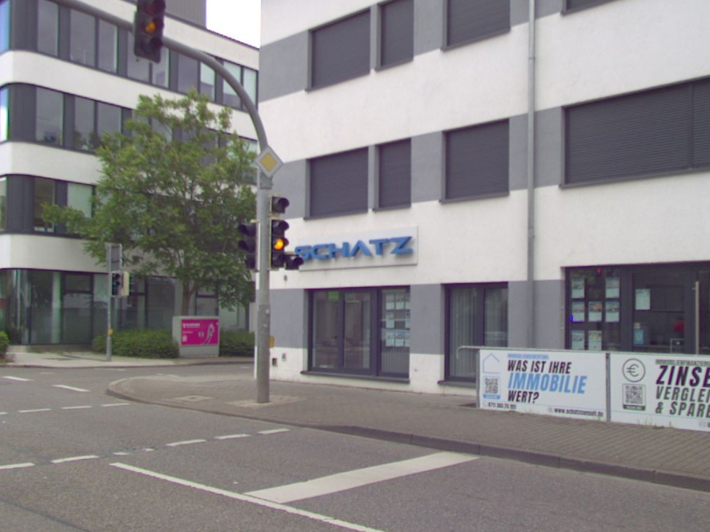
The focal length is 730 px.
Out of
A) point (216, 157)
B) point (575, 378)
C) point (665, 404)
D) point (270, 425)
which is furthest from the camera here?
point (216, 157)

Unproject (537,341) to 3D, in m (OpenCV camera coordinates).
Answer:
(2.96, 1.19, 11.70)

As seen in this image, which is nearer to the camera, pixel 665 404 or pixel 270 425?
pixel 665 404

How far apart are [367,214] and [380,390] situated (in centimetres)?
346

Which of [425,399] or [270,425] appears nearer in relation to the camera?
[270,425]

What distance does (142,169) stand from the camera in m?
26.8

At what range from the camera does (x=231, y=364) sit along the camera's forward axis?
103ft

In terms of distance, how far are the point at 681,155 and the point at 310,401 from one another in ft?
25.0

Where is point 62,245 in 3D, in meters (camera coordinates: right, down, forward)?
(-12.30, -0.83, 31.01)

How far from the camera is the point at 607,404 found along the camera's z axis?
9.54 meters

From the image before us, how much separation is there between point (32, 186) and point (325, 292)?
2023 cm

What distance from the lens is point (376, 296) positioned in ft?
46.9

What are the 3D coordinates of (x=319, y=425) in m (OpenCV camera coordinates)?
(-0.53, 2.34, 10.90)

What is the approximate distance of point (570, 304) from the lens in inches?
456

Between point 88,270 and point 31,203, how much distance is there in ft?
11.4

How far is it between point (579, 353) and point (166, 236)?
66.1 feet

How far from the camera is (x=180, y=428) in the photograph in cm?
1109

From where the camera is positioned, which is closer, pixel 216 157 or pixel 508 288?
pixel 508 288

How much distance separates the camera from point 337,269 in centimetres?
1491

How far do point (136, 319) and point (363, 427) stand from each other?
25.9 meters

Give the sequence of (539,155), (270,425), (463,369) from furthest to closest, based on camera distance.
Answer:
1. (463,369)
2. (539,155)
3. (270,425)

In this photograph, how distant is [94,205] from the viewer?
27739 millimetres

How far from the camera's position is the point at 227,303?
30534 mm
